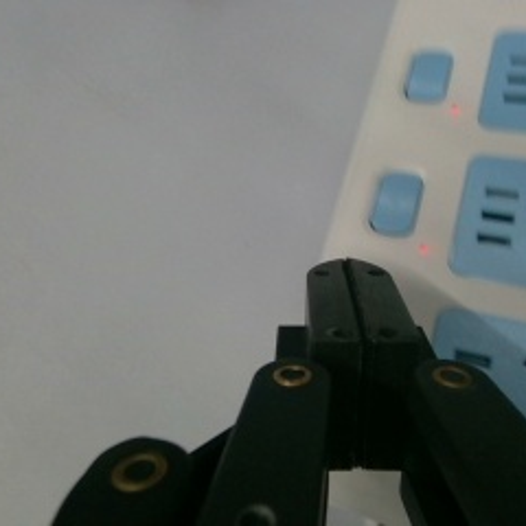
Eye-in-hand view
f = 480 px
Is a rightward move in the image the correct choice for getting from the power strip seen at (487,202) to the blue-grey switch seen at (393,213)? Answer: no
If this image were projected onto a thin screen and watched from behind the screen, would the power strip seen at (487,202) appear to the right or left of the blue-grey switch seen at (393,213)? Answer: left
